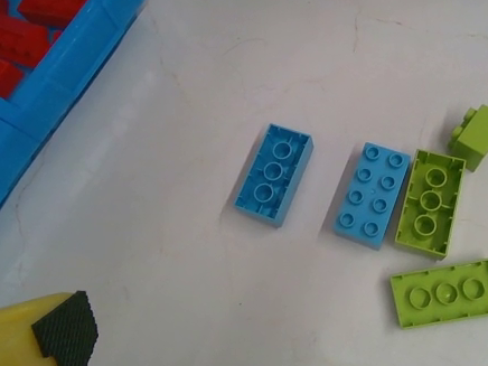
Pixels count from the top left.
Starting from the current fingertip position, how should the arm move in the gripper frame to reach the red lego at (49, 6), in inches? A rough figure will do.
left by 9 inches, then up by 1 inch, then forward by 13 inches
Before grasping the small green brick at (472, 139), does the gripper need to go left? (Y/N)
N
